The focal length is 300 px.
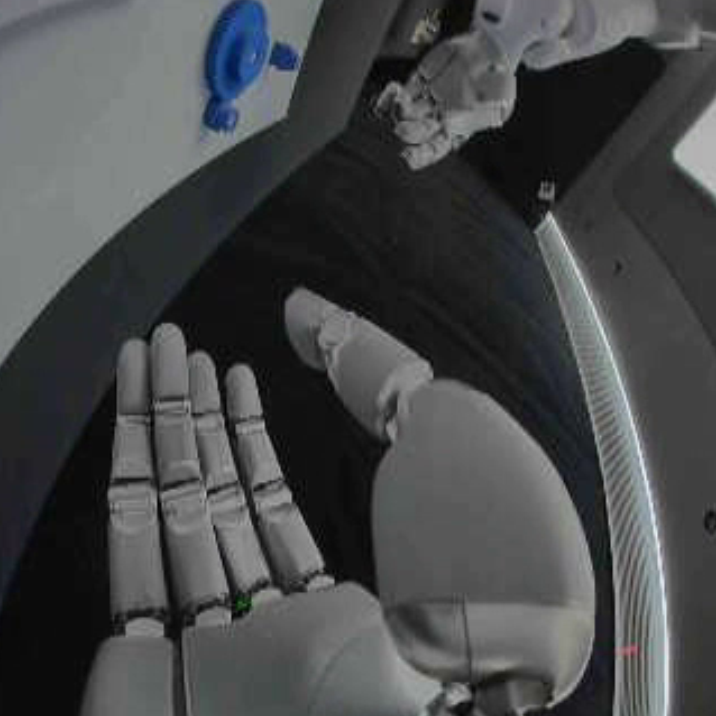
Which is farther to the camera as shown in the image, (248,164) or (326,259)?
(326,259)

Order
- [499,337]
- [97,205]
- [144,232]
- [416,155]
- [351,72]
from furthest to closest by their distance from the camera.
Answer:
[499,337] → [351,72] → [416,155] → [144,232] → [97,205]

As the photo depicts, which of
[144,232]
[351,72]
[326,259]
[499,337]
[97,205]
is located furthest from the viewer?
[499,337]

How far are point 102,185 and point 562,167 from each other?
327.0 cm

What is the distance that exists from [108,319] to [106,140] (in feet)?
0.41

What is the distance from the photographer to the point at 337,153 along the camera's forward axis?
4.062 ft

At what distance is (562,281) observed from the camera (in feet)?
6.99

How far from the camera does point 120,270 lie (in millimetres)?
185

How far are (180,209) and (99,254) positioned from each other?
0.10 m

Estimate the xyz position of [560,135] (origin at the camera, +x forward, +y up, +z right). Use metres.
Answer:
(2.137, 1.622, 1.782)

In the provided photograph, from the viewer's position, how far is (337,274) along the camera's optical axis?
83.0cm

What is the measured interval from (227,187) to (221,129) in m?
0.13

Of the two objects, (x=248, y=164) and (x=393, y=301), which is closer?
(x=248, y=164)

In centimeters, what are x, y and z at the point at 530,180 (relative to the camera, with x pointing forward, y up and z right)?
(245.2, 136.2, 160.9)

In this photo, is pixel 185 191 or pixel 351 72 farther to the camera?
pixel 351 72

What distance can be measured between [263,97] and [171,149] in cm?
13.0

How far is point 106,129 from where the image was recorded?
0.11m

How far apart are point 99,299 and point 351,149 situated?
1.40 meters

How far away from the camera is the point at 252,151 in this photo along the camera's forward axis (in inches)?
12.66

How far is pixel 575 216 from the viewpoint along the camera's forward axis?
7.276 ft

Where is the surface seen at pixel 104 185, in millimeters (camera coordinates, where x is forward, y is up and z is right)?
(126, 85, -139)

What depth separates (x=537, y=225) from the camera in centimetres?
268.5

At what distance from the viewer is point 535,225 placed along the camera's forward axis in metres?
2.70
